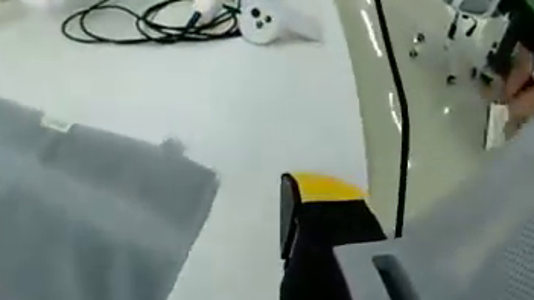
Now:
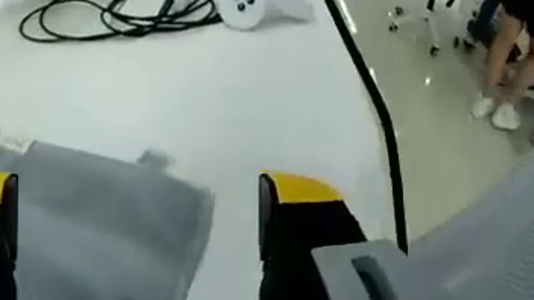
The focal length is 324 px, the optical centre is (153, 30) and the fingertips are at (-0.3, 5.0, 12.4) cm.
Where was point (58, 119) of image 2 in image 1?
[94, 108]
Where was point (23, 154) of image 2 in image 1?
[65, 134]
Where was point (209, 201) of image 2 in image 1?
[214, 180]
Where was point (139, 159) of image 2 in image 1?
[161, 144]
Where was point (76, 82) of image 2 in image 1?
[112, 78]
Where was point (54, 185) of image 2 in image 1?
[87, 160]
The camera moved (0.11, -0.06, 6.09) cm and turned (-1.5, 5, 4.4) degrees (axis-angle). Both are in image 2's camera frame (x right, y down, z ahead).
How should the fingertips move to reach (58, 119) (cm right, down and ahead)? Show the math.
In image 1: (94, 108)
Lens distortion: too large to triangulate
Depth by eye ≈ 29.4 cm
Right of the camera ≈ -9.1 cm
Down from the camera ≈ 8.5 cm
Offset = (right, down, depth) − fingertips = (-9.1, 8.5, 29.4) − (-0.3, 5.0, 12.4) = (-8.8, 3.5, 17.0) cm
Between the fingers? no
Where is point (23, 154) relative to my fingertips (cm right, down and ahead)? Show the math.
In image 1: (65, 134)
Lens distortion: too large to triangulate
Depth by eye ≈ 25.5 cm
Right of the camera ≈ -11.5 cm
Down from the camera ≈ 10.9 cm
Offset = (right, down, depth) − fingertips = (-11.5, 10.9, 25.5) − (-0.3, 5.0, 12.4) = (-11.2, 5.9, 13.1) cm
Between the fingers? no
